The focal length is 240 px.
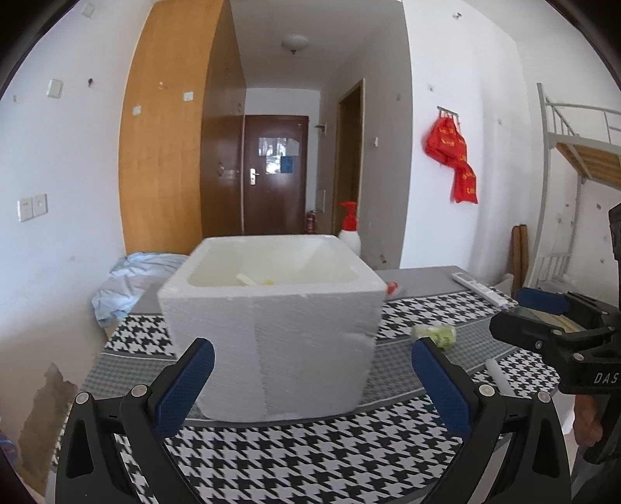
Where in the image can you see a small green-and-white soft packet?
[432,334]

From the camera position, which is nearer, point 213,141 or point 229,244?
point 229,244

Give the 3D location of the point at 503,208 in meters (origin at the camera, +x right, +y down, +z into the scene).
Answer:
(1.706, -0.549, 1.577)

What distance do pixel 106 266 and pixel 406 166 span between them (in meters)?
1.961

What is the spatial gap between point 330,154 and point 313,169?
81.9 centimetres

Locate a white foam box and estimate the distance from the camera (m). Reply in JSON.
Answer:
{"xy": [271, 330], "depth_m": 0.173}

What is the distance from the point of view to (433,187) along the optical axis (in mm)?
1386

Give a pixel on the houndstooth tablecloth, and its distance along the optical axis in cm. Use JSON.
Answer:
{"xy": [294, 458], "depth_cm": 18.3}

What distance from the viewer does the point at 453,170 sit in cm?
136.4

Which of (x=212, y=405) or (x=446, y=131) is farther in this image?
(x=446, y=131)

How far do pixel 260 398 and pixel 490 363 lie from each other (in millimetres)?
342

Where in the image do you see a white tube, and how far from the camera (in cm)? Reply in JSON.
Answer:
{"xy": [498, 374], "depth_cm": 25.3}

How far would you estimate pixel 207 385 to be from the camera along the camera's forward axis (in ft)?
0.610

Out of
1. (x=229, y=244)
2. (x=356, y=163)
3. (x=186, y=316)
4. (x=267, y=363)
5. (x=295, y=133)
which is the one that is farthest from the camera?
(x=295, y=133)

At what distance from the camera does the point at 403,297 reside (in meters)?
0.506

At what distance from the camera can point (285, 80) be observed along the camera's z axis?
9.036 ft

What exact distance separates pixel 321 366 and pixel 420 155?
1526mm

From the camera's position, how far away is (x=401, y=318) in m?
0.429

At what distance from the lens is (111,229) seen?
1.063 m

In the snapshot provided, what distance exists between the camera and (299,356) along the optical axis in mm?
188

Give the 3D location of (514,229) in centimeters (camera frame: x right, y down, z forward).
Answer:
(196.7, -39.6, 169.1)
